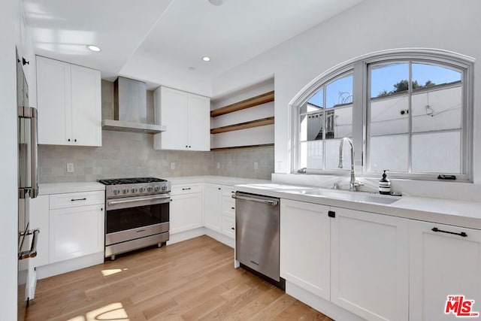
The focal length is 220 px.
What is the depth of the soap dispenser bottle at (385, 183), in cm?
187.4
